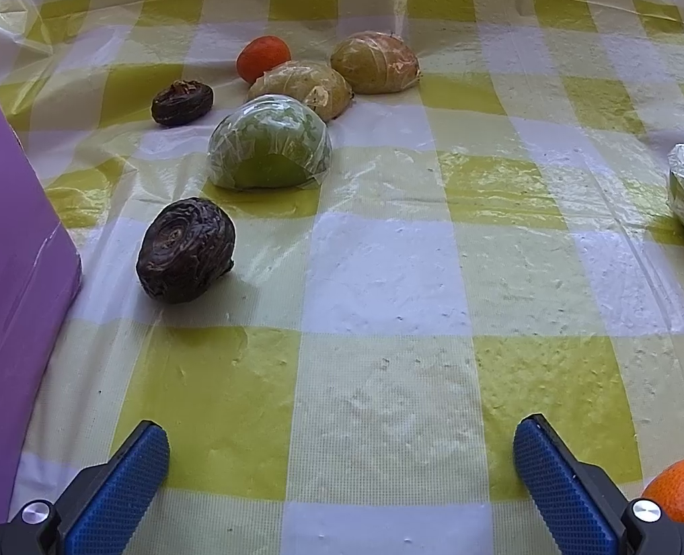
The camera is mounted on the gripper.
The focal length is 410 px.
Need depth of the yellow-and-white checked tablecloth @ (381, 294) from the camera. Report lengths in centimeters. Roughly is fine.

15 cm

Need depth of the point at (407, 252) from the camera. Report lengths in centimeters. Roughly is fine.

16 cm

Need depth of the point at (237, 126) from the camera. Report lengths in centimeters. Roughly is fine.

17 cm

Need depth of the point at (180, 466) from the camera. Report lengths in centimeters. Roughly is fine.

11 cm

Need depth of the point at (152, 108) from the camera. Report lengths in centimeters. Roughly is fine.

23 cm

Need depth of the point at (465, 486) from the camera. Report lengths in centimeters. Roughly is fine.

10 cm

